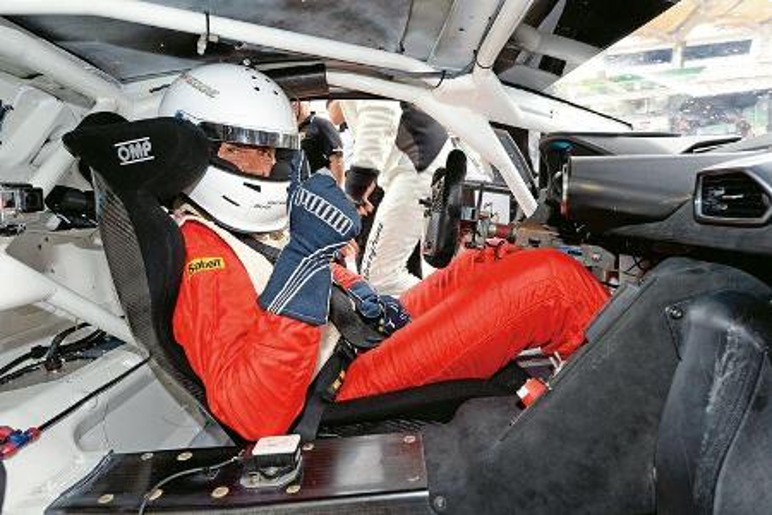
* **distance camera to pixel (18, 150):** 5.5 feet
* **the white racing helmet near (239, 124) distance from viewpoint:** 4.8 feet
* **the red racing suit near (414, 356) observed depth:** 4.8 feet
* **the racing gloves near (311, 249) depth (from camera):** 4.2 feet
* **the racing gloves near (311, 249) / the white racing helmet near (239, 124) distance:** 1.1 feet
* **3D distance between pixel (330, 199) and the red racing suit near (414, 356):** 1.1 feet
